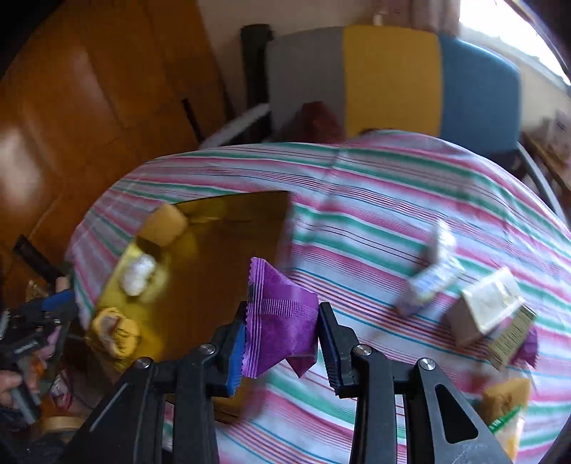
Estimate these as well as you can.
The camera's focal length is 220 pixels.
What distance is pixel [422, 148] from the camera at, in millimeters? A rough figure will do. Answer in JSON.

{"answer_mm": 336}

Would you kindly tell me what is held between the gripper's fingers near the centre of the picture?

A shiny purple packet

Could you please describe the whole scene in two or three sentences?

A black gripper holds a purple packet above a surface covered with a striped cloth, with an open brown box on the left holding a few items. More small items and packets are scattered on the right side of the cloth. Behind the table is a chair with a grey, yellow and blue back, and there is brown wood-like panelling at the upper left.

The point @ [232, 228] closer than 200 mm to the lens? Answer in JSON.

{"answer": false}

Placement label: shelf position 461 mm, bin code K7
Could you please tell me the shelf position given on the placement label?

The shelf position on the label is 461 mm.

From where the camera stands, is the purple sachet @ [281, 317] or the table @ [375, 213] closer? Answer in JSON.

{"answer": "purple sachet"}

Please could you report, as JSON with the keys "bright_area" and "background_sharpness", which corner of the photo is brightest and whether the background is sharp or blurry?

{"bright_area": "top right", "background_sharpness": "blurry"}

